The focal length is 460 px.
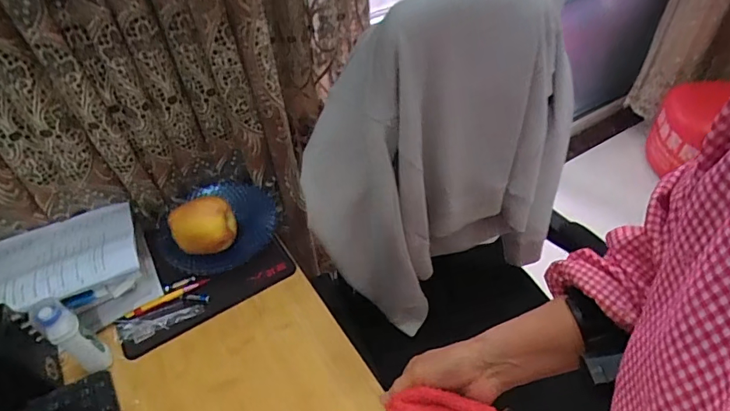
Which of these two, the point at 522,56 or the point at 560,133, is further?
the point at 522,56

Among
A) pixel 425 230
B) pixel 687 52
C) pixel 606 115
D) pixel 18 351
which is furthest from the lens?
pixel 606 115

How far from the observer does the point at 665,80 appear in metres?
2.243

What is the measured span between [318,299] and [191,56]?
1.445ft

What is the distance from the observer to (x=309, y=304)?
2.460 feet

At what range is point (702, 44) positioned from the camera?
7.118 feet

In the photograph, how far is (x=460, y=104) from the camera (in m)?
0.754

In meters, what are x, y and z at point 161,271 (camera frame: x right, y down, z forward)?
(-0.352, 0.113, 0.788)

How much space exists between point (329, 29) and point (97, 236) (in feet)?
2.066

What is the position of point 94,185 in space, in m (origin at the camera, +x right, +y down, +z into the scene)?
(-0.481, -0.036, 0.810)

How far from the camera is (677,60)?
85.03 inches

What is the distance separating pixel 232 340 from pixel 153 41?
476 millimetres

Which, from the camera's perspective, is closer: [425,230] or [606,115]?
[425,230]

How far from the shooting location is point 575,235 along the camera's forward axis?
3.655 feet

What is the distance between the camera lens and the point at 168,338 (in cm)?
73.4

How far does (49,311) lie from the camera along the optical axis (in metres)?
0.607

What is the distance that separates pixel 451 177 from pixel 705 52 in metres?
2.227

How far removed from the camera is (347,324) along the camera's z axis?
1010 mm

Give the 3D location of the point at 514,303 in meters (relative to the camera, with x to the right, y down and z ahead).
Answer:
(0.389, 0.254, 1.187)

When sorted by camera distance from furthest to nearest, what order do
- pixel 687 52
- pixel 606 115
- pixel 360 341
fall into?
1. pixel 606 115
2. pixel 687 52
3. pixel 360 341

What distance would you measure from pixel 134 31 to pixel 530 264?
0.950m

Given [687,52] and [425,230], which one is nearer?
[425,230]

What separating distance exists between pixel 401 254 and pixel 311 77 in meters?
0.435
